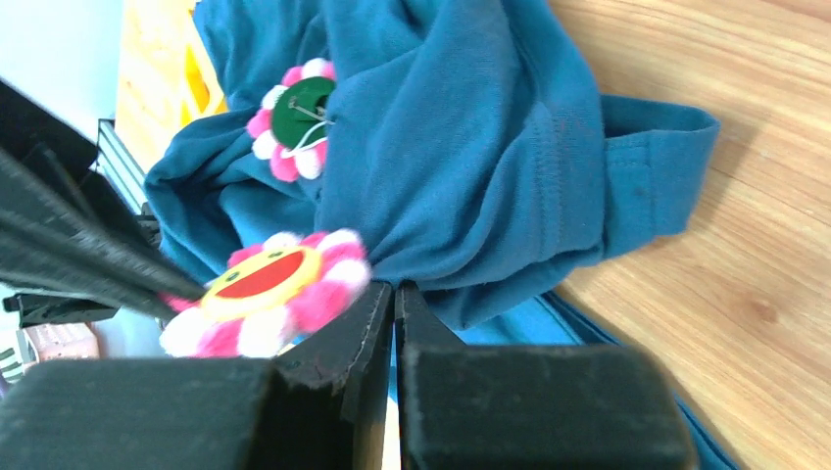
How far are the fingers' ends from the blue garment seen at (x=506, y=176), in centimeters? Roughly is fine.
5
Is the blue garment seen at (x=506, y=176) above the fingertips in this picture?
yes
